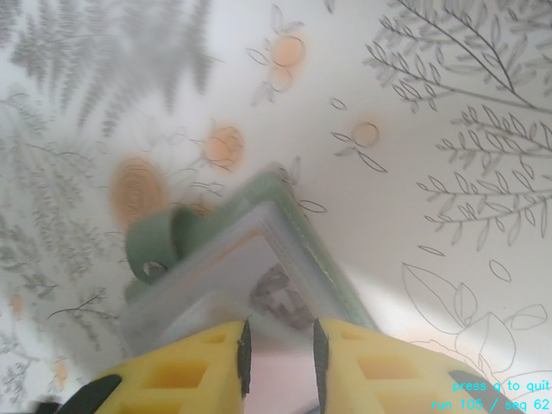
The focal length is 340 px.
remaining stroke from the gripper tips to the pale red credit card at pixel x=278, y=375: 0.013 m
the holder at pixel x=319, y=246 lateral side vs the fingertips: Right
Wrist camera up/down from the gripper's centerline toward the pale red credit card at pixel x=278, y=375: Down
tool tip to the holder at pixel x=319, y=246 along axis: 0.035 m
